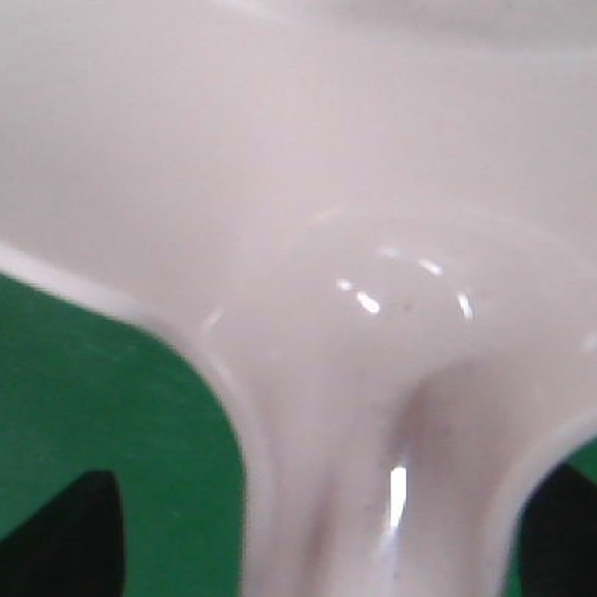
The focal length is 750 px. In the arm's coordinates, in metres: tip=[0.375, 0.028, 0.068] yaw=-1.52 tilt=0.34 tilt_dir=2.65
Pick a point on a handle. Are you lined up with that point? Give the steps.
Handle: at (370, 576)
Where the gripper would land: (324, 515)
Offset right in the image: about 0.008 m
Offset up in the image: about 0.003 m
Image right, in the arm's axes = (cos(yaw), sin(yaw)) = (cos(-1.52), sin(-1.52)) = (0.051, -0.999)
Image up, in the arm's axes = (-sin(yaw), cos(yaw)) = (0.999, 0.051)
Move = offset right * image right + offset up * image up = 0.008 * (0.051, -0.999) + 0.003 * (0.999, 0.051) = (0.003, -0.008) m
Target = tip + move = (0.375, 0.028) + (0.003, -0.008) = (0.378, 0.020) m
Distance to move = sqrt(0.003^2 + (-0.008)^2) = 0.009 m
Lined up (within 0.02 m)? 0.009 < 0.02, so yes
